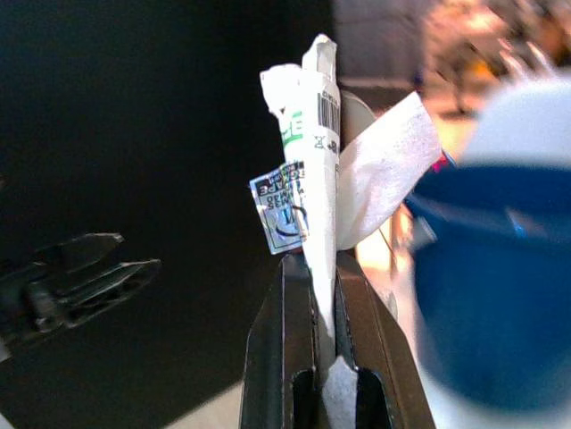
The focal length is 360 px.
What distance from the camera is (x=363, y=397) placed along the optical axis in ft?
0.21

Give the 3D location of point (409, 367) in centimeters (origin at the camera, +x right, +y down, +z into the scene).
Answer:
(2.2, 2.8, 6.5)

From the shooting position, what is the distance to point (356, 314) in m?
0.07

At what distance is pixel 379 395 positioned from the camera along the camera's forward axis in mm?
62

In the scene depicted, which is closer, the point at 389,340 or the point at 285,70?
the point at 389,340

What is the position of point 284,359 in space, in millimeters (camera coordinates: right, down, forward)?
(0, 26, 64)

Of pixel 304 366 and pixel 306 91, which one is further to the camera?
pixel 306 91

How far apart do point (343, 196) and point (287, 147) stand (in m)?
0.02

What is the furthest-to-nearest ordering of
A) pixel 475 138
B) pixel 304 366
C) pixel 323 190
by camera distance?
pixel 475 138
pixel 323 190
pixel 304 366

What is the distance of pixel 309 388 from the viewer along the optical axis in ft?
0.21

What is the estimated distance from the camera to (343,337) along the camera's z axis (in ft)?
0.23

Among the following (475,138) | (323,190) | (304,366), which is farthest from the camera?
(475,138)

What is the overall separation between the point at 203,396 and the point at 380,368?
0.97 meters

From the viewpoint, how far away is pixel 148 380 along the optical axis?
81.6 cm

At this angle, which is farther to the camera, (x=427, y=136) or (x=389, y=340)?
(x=427, y=136)

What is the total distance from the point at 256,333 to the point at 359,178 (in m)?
0.05

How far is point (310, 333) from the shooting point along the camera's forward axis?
0.225 feet

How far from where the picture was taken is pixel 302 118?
0.314 ft

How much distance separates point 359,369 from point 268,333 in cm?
1.8

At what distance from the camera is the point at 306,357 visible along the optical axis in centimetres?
6.4

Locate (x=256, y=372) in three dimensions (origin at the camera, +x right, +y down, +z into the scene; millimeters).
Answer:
(-5, 29, 64)
